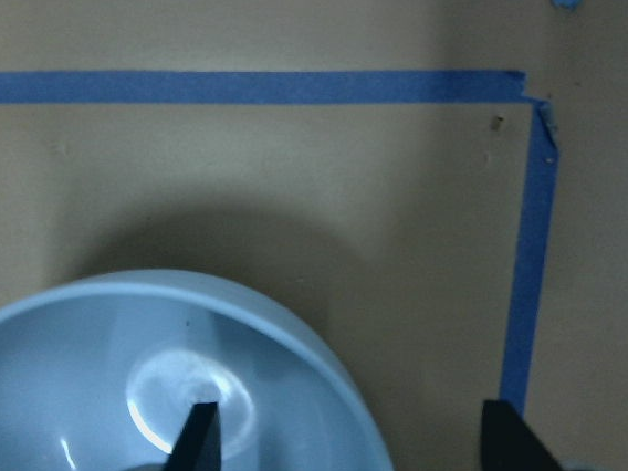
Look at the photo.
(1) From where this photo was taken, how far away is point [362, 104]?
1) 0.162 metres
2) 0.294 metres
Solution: 1
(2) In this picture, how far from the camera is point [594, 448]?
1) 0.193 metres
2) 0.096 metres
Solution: 1
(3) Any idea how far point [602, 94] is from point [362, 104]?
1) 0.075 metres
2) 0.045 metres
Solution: 1
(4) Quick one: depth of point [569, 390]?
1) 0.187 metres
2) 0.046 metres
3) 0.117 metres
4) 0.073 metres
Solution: 1
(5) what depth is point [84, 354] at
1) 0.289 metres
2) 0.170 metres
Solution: 2
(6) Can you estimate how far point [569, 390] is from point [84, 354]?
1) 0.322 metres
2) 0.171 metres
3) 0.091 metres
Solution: 2
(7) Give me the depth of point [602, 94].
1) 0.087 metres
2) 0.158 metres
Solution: 2
